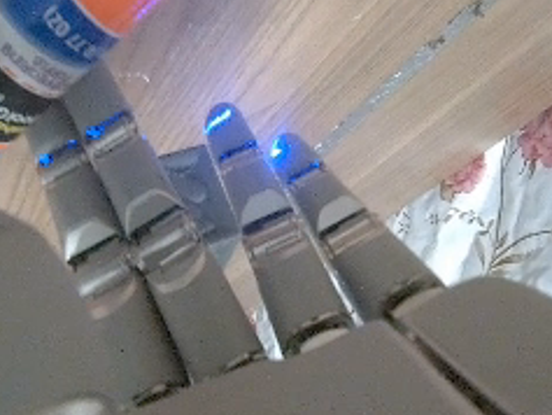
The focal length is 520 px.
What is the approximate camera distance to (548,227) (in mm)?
514

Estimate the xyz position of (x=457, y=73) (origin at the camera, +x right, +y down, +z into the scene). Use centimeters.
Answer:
(11.4, -7.8, 35.5)

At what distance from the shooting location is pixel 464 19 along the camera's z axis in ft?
0.973

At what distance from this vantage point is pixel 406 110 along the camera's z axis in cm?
37.2

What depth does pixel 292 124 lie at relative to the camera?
313 mm

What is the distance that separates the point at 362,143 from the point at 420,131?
6.1 centimetres

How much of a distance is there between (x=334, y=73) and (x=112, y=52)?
127 millimetres

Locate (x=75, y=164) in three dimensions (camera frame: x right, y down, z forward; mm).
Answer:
(-50, -10, 127)

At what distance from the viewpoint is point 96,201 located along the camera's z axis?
0.121m

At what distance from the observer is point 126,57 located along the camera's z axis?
20.1cm

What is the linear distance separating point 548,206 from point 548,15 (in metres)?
0.222

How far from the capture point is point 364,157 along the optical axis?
413mm

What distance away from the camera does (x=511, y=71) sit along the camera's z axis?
392 mm

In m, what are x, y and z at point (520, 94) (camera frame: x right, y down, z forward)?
(0.192, -0.081, 0.445)

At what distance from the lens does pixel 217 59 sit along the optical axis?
23.0cm
